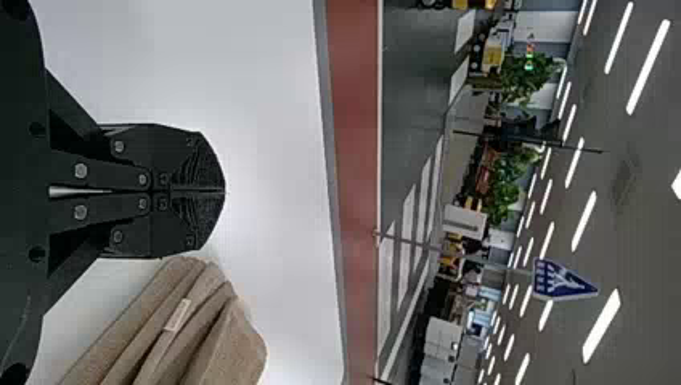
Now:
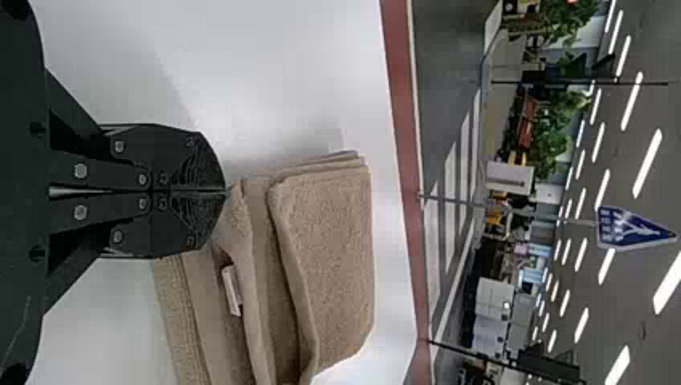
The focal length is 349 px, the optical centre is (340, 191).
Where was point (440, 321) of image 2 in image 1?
[388, 359]
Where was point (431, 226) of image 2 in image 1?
[385, 264]
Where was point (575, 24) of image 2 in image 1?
[530, 89]
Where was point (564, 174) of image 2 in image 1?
[516, 222]
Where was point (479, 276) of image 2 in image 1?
[430, 316]
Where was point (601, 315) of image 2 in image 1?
[539, 361]
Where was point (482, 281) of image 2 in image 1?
[432, 321]
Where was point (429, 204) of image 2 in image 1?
[385, 242]
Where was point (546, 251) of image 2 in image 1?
[496, 294]
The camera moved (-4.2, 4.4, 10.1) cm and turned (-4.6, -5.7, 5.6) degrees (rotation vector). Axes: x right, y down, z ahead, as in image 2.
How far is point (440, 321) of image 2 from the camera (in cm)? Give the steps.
In image 1: (388, 359)
Lens distortion: small
With the camera's turn undone = (388, 359) rotated by (4.6, 5.7, -5.6) degrees = (436, 322)
Disparity in x = 436 - 440 = -4 px, too small to triangulate
Depth by eye ≈ 600.7 cm
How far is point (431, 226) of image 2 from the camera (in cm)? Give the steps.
In image 1: (385, 264)
Lens distortion: small
With the camera's turn undone = (385, 264) rotated by (4.6, 5.7, -5.6) degrees = (426, 230)
Disparity in x = 426 - 431 = -5 px, too small to triangulate
Depth by eye ≈ 435.9 cm
